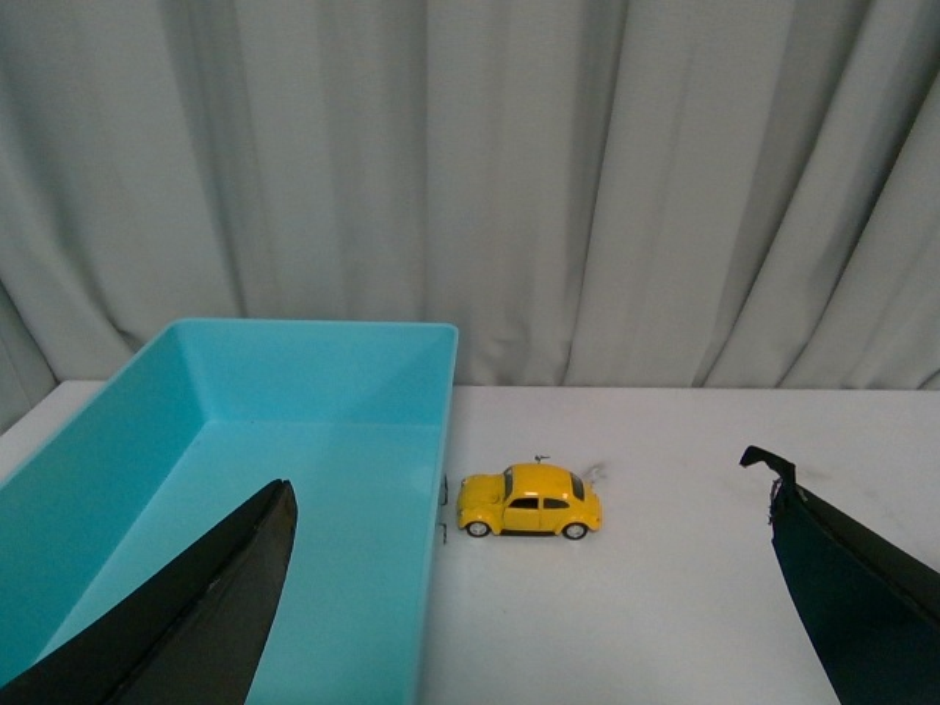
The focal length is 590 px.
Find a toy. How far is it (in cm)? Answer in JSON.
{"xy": [533, 498], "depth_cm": 41.1}
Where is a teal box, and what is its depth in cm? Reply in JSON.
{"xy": [226, 407], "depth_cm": 52.9}
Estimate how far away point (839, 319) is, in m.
0.535
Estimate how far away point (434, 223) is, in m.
0.476
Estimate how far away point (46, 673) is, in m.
0.060
